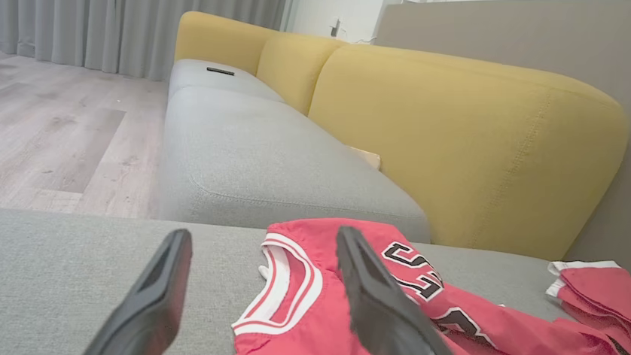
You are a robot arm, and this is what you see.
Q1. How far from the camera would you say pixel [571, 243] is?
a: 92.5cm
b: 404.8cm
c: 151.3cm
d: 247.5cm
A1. a

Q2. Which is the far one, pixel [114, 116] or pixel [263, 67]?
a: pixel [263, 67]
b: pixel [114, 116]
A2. a

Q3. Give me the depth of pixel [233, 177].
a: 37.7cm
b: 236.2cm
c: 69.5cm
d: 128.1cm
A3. c

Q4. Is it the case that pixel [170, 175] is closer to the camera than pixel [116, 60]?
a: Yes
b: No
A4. a

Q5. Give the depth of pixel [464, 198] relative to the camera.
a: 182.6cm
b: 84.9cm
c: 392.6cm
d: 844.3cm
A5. b

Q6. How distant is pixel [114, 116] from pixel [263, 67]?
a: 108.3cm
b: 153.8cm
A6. a

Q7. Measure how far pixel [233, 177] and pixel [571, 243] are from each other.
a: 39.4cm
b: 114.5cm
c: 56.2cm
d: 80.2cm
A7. d

